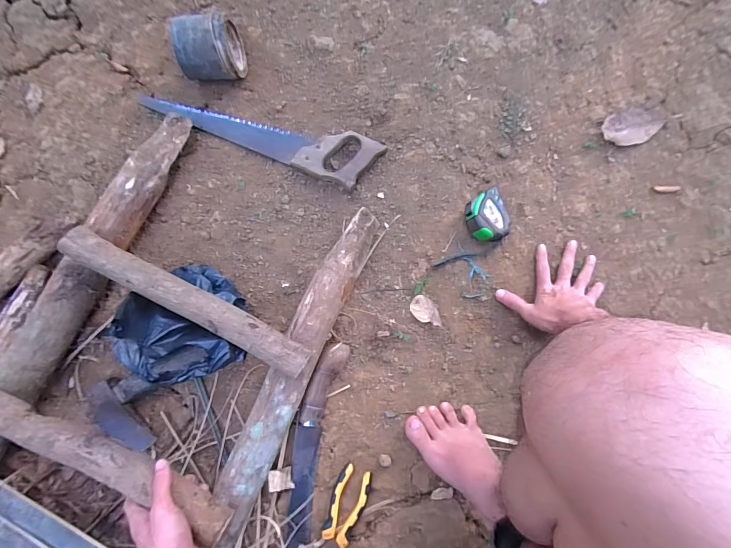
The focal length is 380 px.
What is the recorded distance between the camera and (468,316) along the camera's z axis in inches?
24.26

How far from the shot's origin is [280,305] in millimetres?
621

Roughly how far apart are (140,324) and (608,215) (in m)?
0.744

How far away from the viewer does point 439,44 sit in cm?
67.1

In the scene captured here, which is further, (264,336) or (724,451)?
(264,336)

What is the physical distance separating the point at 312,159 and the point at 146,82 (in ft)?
1.088

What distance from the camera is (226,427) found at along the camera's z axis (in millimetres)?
587

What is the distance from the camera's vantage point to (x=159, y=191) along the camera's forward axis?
607 millimetres

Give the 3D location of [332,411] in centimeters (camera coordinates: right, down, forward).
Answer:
(-5.2, 21.6, 59.5)

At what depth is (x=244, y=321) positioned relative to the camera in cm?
50.4

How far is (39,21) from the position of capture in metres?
0.687

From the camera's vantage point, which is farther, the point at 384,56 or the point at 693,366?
the point at 384,56

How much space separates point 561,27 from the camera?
27.15 inches

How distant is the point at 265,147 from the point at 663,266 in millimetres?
691

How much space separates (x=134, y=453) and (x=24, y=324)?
27.0 centimetres

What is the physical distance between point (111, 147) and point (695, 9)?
1080mm

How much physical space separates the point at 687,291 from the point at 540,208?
265 millimetres

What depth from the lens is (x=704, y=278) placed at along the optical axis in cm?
62.0

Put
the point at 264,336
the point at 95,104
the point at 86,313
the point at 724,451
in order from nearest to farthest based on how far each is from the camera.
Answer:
the point at 724,451 → the point at 264,336 → the point at 86,313 → the point at 95,104

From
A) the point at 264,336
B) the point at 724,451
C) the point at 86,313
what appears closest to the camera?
the point at 724,451

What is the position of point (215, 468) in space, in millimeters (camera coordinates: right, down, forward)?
(-230, 297, 579)

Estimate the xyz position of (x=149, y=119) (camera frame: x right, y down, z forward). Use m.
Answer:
(-0.372, -0.267, 0.653)

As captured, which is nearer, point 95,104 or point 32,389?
point 32,389
